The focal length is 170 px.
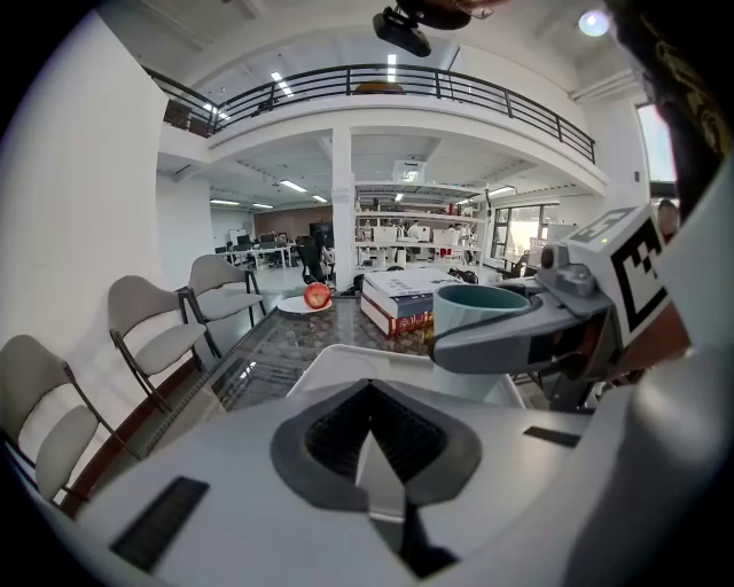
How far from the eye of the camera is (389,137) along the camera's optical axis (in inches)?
92.72

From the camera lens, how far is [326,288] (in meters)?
0.511

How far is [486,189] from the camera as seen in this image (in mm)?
1947

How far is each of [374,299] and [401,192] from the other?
273.2 cm

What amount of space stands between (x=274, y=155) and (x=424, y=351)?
166.48 inches

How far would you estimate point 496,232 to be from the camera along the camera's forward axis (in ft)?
19.096

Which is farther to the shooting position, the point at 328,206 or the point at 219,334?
the point at 328,206

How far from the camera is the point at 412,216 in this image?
2.141 m

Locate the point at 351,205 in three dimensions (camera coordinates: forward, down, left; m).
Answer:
(2.167, -1.200, 0.205)

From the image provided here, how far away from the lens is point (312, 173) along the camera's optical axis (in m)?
3.886

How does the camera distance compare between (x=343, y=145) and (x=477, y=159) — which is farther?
(x=477, y=159)

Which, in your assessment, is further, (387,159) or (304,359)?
(387,159)

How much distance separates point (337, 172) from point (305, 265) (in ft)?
5.047

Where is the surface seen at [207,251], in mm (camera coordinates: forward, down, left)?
(3376, -1096, 3997)

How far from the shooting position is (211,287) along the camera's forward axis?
109.5 cm

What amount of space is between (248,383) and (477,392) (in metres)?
0.333

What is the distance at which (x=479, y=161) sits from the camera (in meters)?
2.755

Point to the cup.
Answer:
[483,306]
